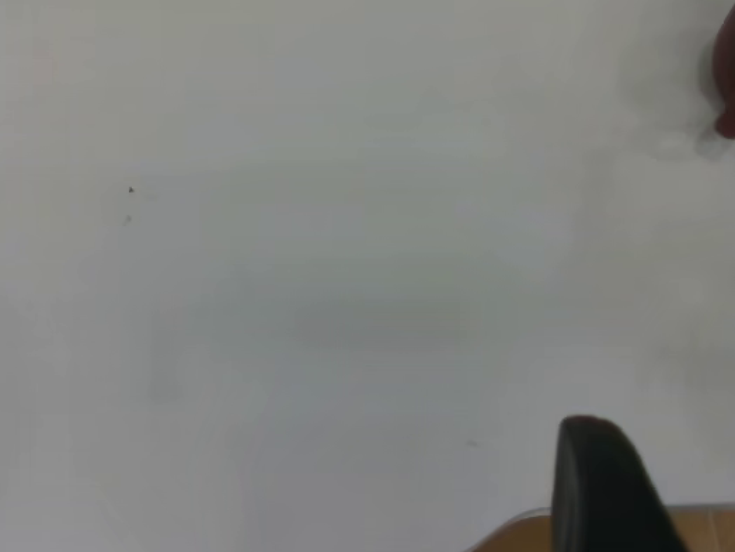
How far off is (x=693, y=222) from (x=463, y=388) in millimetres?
184

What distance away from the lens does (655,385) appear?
0.494 m

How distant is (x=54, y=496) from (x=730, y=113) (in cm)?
45.5

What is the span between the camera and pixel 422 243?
534 mm

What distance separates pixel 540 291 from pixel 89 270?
0.275 m

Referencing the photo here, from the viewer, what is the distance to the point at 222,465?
0.477m

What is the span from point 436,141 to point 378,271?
10.3 cm

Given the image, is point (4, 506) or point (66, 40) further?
point (66, 40)

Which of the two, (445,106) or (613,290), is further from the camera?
(445,106)

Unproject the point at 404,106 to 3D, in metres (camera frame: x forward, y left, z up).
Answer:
(0.579, -0.025, 0.114)

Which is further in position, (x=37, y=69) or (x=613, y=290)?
(x=37, y=69)

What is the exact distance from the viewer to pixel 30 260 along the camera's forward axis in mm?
531

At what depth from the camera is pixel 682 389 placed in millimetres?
493

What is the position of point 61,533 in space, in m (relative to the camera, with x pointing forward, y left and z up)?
(0.462, 0.163, -0.137)

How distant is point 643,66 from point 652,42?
0.074 feet

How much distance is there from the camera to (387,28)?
0.606 meters

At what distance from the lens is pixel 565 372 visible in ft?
1.632

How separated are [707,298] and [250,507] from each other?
11.58 inches

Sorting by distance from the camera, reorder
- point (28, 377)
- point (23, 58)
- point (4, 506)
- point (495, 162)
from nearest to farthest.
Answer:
point (4, 506) → point (28, 377) → point (495, 162) → point (23, 58)

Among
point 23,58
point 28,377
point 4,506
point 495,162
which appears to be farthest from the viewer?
point 23,58

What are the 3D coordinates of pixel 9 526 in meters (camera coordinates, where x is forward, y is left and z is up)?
(0.464, 0.191, -0.134)

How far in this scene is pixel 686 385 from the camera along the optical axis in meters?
0.494

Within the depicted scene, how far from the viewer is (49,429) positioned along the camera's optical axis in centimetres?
48.6
